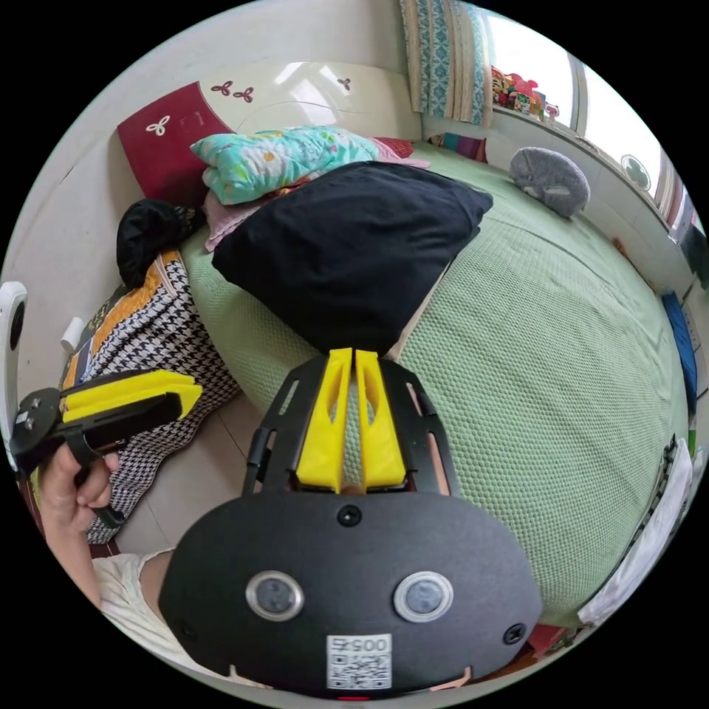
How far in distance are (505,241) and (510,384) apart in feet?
1.041

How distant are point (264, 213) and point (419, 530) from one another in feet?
1.019

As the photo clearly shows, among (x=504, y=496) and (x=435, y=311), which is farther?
(x=435, y=311)

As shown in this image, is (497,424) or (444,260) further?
(444,260)

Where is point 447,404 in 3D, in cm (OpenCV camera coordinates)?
(9.3, 4.5, 19.2)

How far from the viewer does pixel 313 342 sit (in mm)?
219

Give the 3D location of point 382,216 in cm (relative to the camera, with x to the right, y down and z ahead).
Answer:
(3.2, -16.6, 20.5)

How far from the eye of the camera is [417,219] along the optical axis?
208 millimetres

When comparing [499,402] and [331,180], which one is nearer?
[499,402]

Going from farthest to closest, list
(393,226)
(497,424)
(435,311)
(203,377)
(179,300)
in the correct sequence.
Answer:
(203,377)
(179,300)
(435,311)
(393,226)
(497,424)

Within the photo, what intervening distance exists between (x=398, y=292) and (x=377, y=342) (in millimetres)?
57

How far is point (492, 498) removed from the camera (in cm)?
14.1

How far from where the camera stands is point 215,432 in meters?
0.617

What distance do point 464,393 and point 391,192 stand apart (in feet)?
0.859

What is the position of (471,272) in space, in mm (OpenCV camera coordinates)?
(177, -133, 267)

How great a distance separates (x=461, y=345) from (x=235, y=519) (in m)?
0.247

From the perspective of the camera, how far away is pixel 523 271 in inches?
10.53

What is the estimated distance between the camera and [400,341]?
0.677 ft

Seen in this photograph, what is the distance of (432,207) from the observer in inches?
8.31

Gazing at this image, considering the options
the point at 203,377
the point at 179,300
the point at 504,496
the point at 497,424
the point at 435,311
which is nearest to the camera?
the point at 504,496

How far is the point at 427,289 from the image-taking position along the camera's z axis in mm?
210

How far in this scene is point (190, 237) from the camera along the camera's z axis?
1.401 feet

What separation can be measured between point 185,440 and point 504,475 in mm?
860
